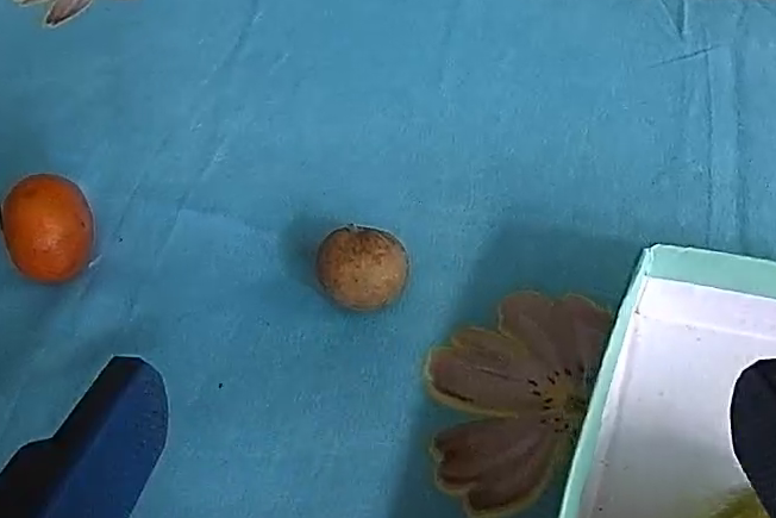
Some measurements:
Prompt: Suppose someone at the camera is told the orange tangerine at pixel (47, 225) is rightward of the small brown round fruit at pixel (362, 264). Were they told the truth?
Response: No

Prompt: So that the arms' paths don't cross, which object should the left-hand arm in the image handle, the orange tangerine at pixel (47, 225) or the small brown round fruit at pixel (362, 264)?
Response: The orange tangerine

